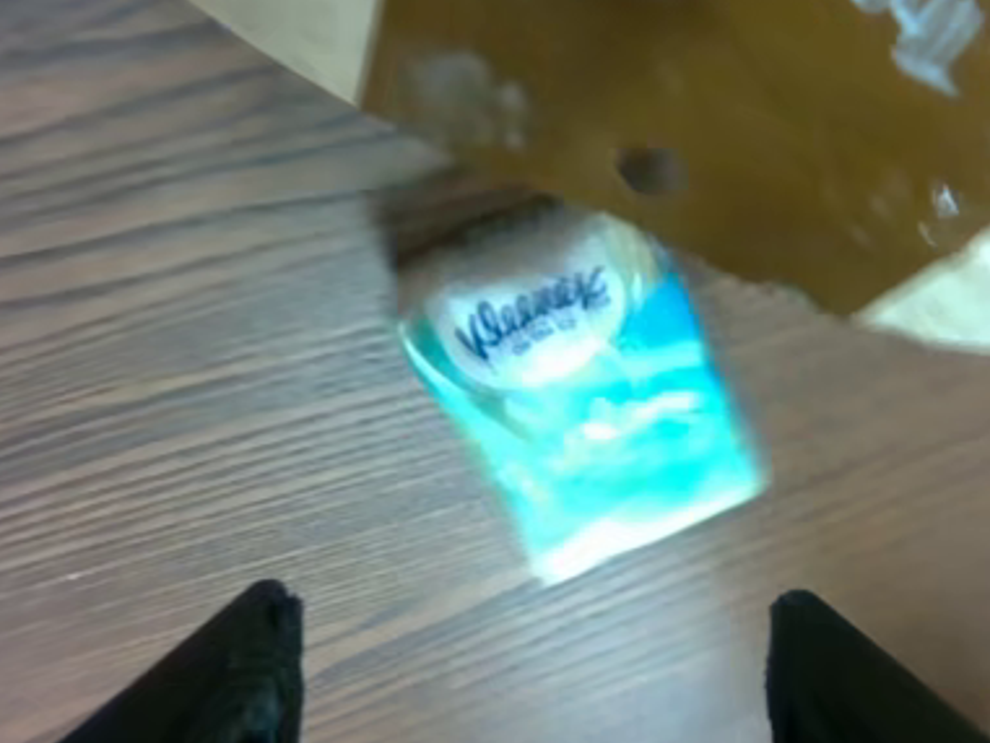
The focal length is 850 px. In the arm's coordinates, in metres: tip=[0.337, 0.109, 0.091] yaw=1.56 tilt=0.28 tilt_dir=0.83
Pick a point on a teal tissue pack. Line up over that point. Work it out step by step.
Teal tissue pack: at (554, 346)
Where the gripper would land: (476, 299)
Gap right in the image ≈ 0.013 m
Gap up in the image ≈ -0.008 m
Image right, in the arm's axes = (cos(yaw), sin(yaw)) = (cos(1.56), sin(1.56)) = (0.011, 1.000)
Image up, in the arm's axes = (-sin(yaw), cos(yaw)) = (-1.000, 0.011)
Move = gap right × image right + gap up × image up = 0.013 × (0.011, 1.000) + (-0.008) × (-1.000, 0.011) = (0.008, 0.013) m
Target = tip + move = (0.337, 0.109) + (0.008, 0.013) = (0.345, 0.122) m
Distance to move = √(0.008² + 0.013²) = 0.015 m
Already lined up (within 0.02 m)? 0.015 < 0.02, so yes
